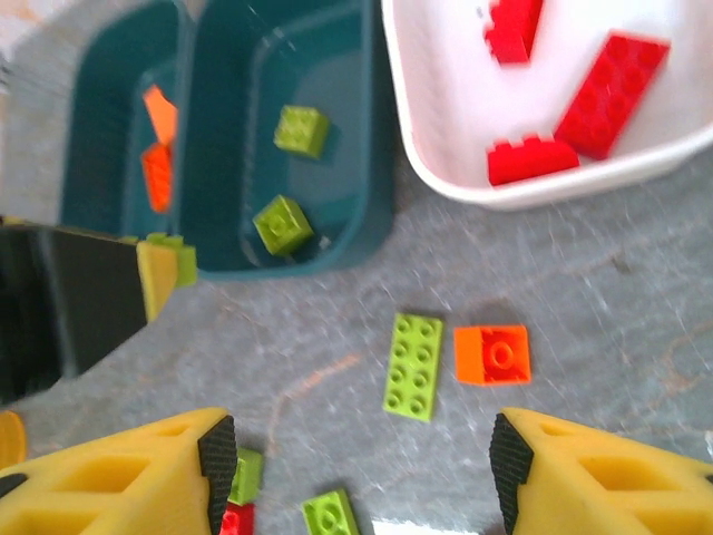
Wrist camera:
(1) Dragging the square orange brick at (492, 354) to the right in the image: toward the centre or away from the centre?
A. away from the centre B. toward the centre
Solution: A. away from the centre
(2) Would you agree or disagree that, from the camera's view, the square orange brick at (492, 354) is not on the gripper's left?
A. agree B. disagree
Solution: A. agree
